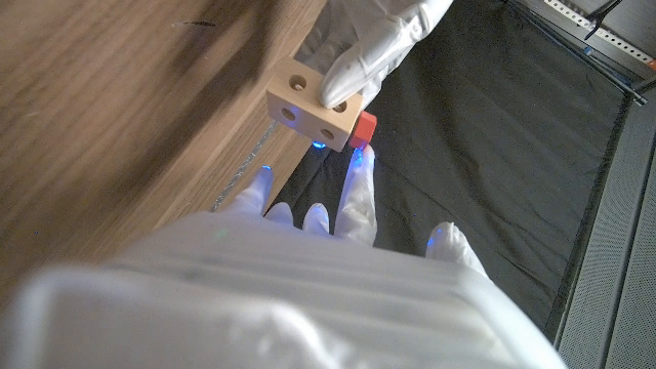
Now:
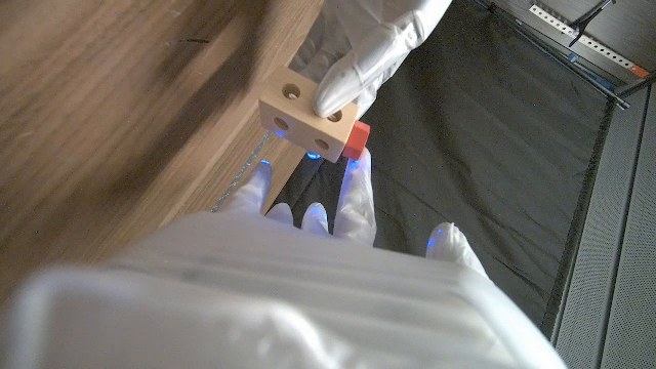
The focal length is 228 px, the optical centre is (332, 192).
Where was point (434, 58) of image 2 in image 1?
[443, 51]
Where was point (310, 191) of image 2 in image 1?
[313, 185]
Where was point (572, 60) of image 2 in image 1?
[588, 54]
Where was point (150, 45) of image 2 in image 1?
[155, 26]
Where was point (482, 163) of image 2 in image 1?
[490, 159]
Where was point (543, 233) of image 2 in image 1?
[551, 231]
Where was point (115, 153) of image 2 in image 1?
[121, 137]
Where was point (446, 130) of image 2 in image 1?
[454, 125]
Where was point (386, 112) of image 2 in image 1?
[394, 105]
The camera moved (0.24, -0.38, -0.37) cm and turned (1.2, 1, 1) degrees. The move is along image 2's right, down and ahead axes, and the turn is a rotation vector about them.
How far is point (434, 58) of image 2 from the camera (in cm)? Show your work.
In image 1: (443, 51)
Lens distortion: small, but non-square pixels can throw off triangulation
Depth by eye ≈ 79.9 cm
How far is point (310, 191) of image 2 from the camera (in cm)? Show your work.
In image 1: (313, 185)
Lens distortion: small
Without the rotation = (313, 185) rotated by (-1.2, -1, -1) degrees = (309, 190)
Shift in x = 309 - 310 = -1 px, too small to triangulate
Depth by eye ≈ 62.7 cm
